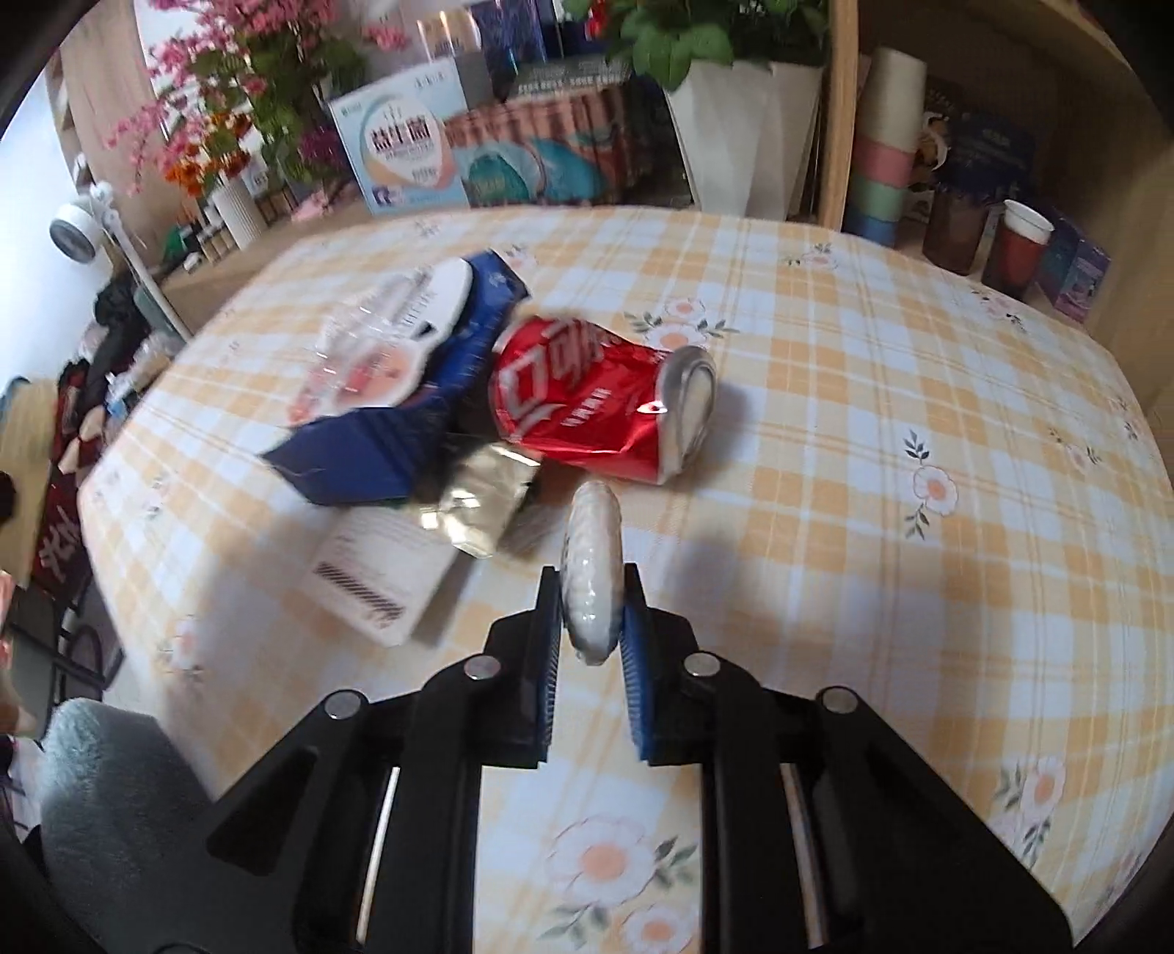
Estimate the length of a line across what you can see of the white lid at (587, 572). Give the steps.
Physical span ≈ 1.6 cm
Opposite edges: (560, 572), (623, 572)
Span in pixels = 623 - 560 = 63 px
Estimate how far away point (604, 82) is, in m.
0.414
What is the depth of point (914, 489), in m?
0.189
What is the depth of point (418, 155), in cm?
51.6
